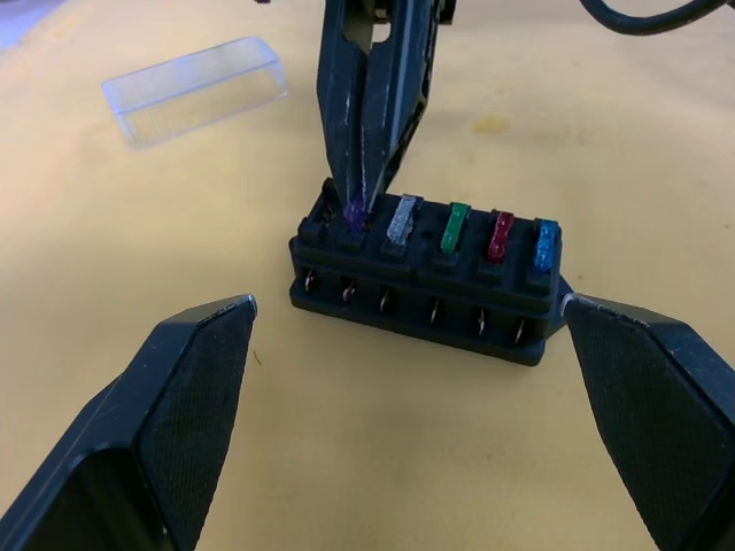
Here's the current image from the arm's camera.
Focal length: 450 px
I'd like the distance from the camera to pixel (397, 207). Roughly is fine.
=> approx. 0.17 metres
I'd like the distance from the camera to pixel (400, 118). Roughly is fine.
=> approx. 0.14 metres
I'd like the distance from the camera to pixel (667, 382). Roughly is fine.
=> approx. 0.07 metres
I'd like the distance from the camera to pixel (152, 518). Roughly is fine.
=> approx. 0.06 metres
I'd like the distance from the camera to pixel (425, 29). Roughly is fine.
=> approx. 0.14 metres
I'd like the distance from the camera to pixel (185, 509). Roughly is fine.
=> approx. 0.07 metres
